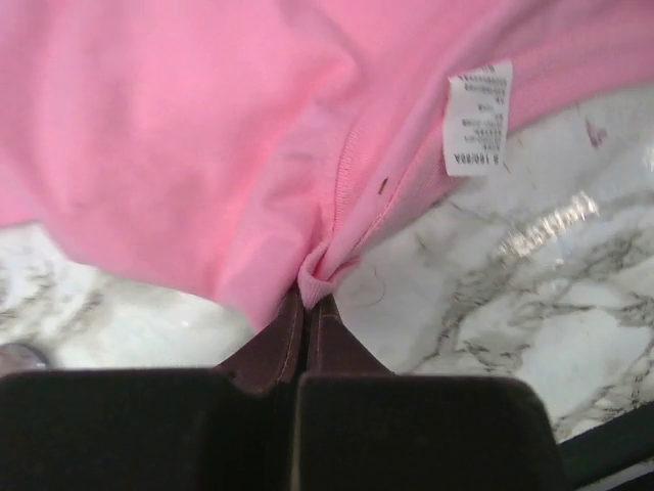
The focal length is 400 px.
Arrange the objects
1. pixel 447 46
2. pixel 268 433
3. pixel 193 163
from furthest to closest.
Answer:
pixel 193 163 → pixel 447 46 → pixel 268 433

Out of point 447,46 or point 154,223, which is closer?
point 447,46

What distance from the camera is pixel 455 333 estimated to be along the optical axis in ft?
0.577

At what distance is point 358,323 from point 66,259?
150mm

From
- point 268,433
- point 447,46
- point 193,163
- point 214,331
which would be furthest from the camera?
point 214,331

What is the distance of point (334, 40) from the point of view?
15.8 centimetres

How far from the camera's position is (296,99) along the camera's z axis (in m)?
0.164

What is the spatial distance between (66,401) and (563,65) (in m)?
0.184

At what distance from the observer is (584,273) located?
0.165 metres

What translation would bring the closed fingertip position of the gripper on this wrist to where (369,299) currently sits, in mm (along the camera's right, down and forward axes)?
(24, 3, 30)

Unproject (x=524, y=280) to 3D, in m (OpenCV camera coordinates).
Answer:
(0.083, 0.013, 0.169)

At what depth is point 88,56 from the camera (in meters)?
0.168

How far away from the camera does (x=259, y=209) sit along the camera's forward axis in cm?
16.4

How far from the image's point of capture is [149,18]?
16.5 cm

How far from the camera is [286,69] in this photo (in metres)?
0.162

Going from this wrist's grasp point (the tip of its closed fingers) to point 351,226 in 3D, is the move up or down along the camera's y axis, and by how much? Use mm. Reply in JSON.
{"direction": "up", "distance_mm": 28}

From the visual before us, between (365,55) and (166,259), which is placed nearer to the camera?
(365,55)

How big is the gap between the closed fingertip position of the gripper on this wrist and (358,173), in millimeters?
54

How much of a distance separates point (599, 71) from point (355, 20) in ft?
0.316

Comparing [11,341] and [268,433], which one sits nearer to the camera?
[268,433]

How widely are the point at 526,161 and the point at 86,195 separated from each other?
0.618ft

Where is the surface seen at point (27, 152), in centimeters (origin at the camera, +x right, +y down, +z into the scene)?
(-13.3, -4.3, 17.4)

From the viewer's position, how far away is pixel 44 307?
0.206 metres

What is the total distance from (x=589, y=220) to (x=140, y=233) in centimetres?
19.0

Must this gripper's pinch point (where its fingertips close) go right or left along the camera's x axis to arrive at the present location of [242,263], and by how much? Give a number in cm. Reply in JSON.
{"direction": "left", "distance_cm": 2.9}

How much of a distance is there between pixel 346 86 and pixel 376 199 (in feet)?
0.153

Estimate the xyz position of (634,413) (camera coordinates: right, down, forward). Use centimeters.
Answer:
(13.0, 7.0, 16.9)
